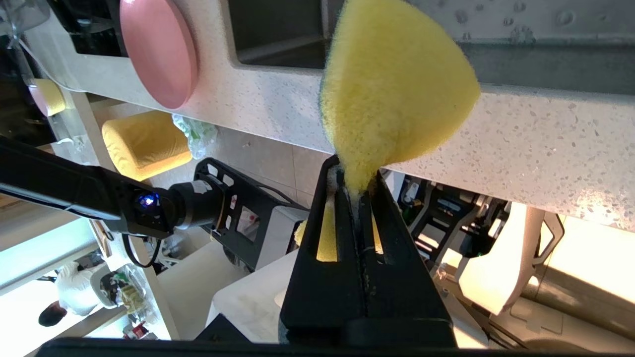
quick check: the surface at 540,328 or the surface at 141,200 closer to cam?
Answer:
surface at 141,200
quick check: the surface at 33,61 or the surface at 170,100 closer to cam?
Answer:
surface at 170,100
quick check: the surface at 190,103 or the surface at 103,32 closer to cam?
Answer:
surface at 190,103
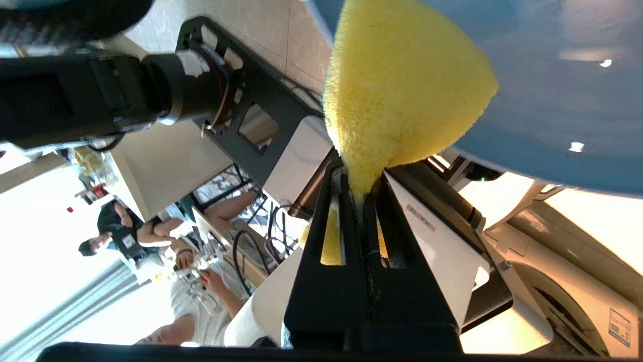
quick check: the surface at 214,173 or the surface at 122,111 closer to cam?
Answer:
surface at 122,111
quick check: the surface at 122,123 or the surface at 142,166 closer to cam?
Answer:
surface at 122,123
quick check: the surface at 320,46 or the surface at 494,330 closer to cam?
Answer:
surface at 494,330
